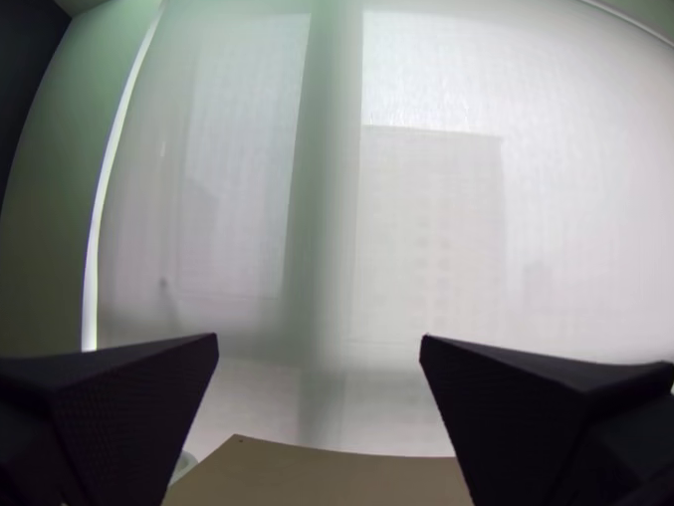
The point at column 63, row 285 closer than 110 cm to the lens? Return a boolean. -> true
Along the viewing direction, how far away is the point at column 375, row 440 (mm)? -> 591 mm
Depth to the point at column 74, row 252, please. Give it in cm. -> 67.0 cm
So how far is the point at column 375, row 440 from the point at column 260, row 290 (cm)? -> 37.1 cm
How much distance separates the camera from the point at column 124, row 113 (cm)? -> 73.1 cm
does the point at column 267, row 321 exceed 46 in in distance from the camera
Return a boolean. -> false
